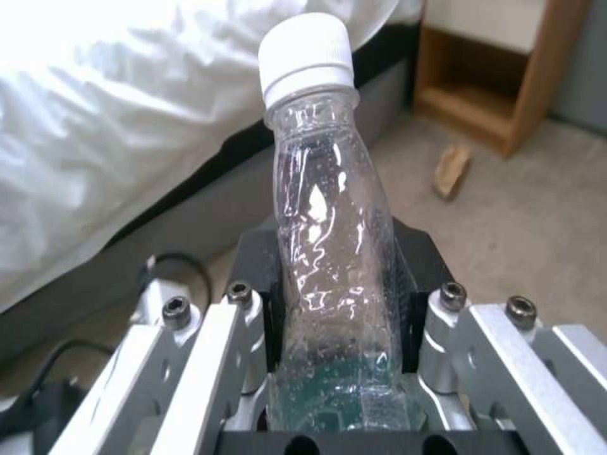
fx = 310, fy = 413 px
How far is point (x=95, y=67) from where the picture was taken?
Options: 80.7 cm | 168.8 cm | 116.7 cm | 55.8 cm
55.8 cm
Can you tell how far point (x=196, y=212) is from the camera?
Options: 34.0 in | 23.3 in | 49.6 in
34.0 in
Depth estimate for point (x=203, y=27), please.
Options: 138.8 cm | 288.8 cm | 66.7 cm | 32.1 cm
66.7 cm
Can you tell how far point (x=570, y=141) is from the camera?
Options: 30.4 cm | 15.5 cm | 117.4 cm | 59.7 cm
117.4 cm
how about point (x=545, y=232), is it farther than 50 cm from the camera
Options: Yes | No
Yes
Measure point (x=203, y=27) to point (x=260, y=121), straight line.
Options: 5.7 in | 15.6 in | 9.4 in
9.4 in
